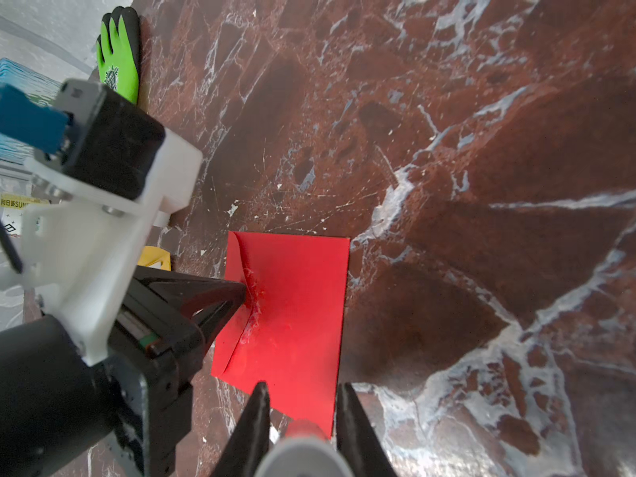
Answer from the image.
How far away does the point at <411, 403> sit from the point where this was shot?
0.139 meters
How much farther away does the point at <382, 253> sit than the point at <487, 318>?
0.028 meters
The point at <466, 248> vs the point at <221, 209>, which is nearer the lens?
the point at <466, 248>
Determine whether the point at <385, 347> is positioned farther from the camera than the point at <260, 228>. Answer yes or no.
no
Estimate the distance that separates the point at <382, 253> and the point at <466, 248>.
0.041 meters
